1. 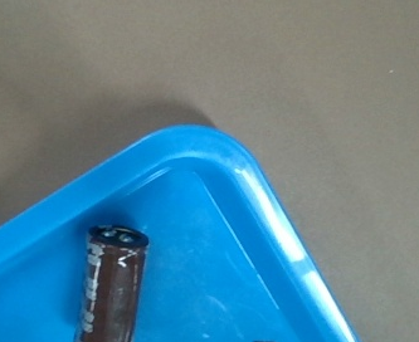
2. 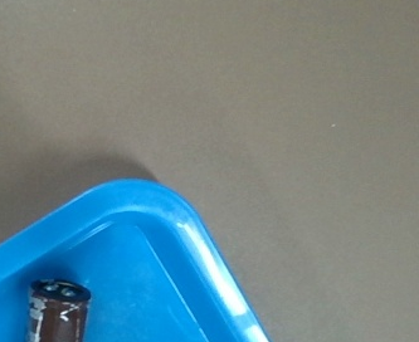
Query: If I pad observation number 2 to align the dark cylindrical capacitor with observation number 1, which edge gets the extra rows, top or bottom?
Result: Bottom.
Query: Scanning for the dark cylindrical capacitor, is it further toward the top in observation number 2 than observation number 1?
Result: No.
